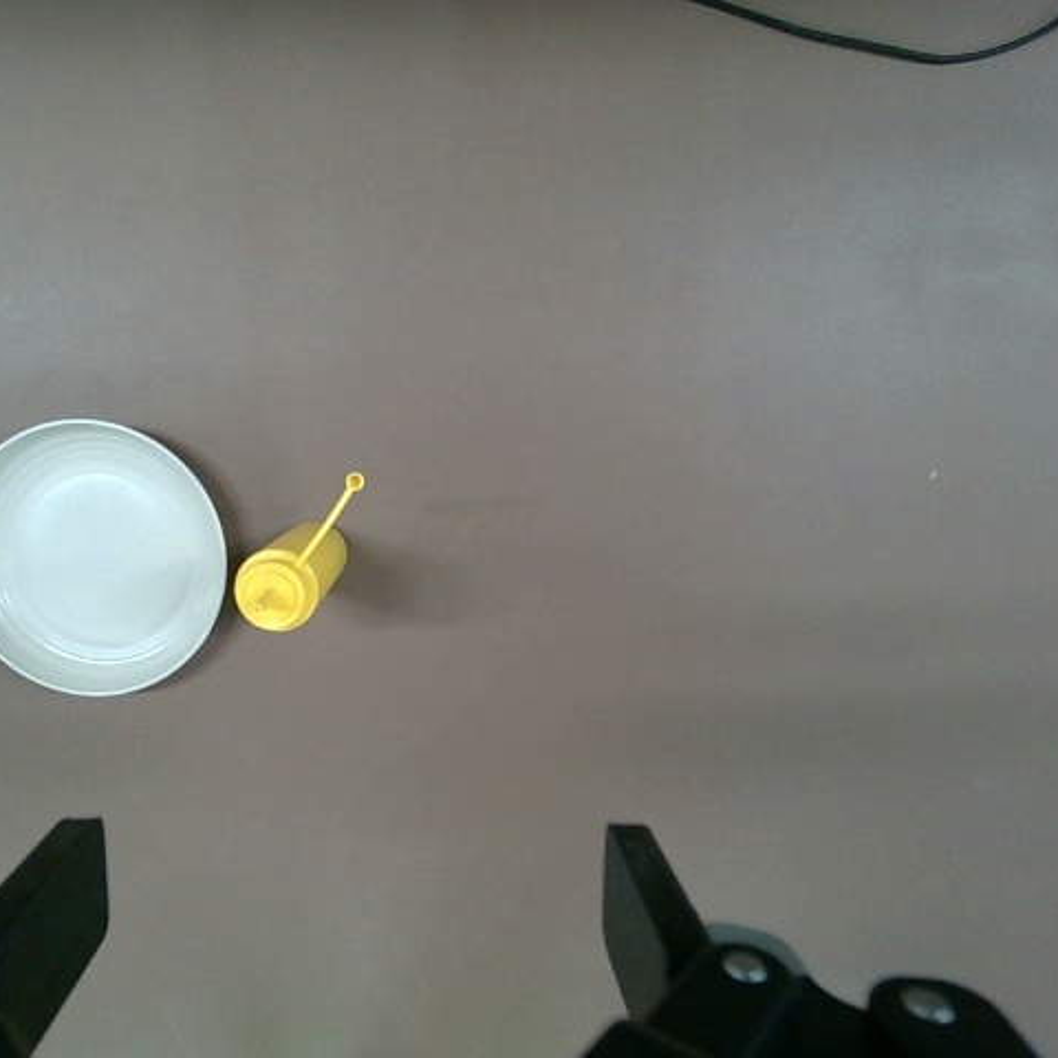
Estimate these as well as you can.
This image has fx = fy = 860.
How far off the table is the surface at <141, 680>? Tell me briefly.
Its height is 0.022 m.
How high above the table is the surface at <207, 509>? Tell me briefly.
It's 0.022 m up.
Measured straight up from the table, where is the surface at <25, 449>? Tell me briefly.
It's 0.016 m up.
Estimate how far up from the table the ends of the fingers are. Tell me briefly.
I'd estimate 0.450 m.
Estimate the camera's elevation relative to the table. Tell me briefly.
The camera is at 0.603 m.
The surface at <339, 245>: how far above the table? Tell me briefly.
It's 0.000 m up.
